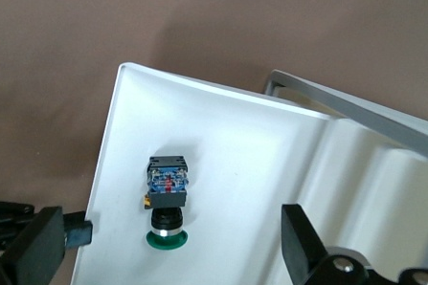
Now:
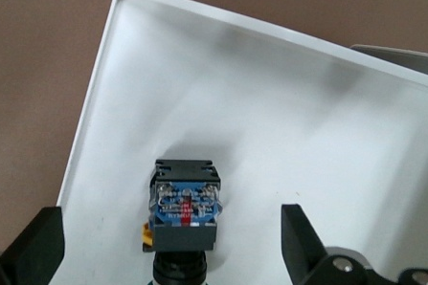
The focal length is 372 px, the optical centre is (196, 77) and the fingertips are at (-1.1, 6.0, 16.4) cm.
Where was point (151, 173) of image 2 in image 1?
[147, 164]
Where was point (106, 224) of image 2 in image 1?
[121, 198]
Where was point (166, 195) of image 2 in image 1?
[156, 175]
